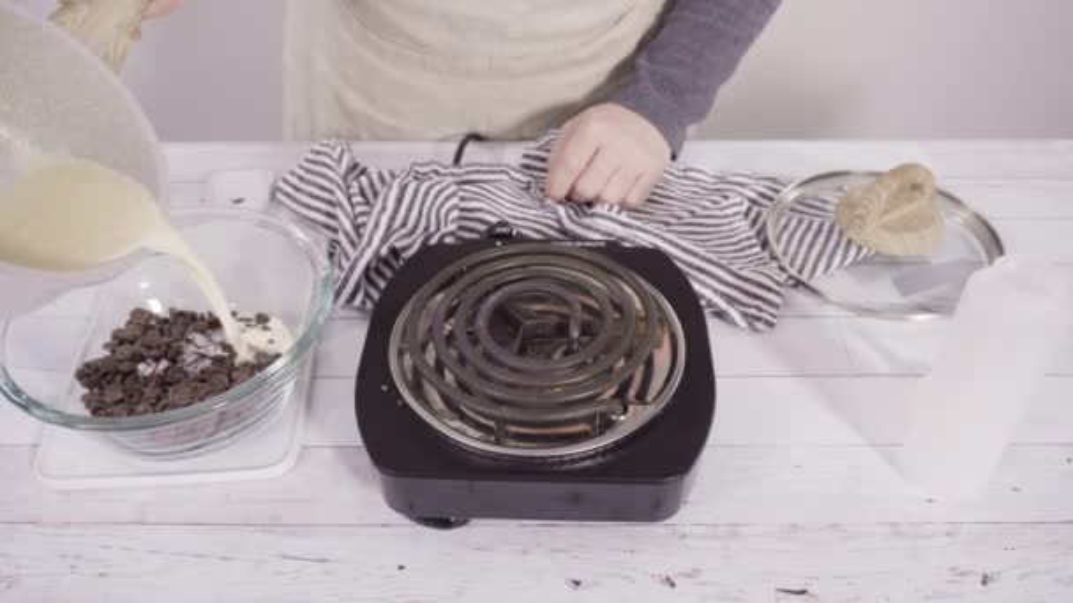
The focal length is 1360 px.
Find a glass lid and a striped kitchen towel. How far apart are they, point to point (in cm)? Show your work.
Glass lid: at (869, 268), depth ~ 111.1 cm
Striped kitchen towel: at (514, 196), depth ~ 113.9 cm
Difference across the image ~ 29.7 cm
Depth difference = 113.9 - 111.1 = 2.8 cm
Distance = sqrt(difference across the image**2 + depth difference**2) = sqrt(29.7**2 + 2.8**2) = 29.8 cm
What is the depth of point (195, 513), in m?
0.961
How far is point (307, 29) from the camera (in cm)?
137.0
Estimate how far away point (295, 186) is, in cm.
114.4
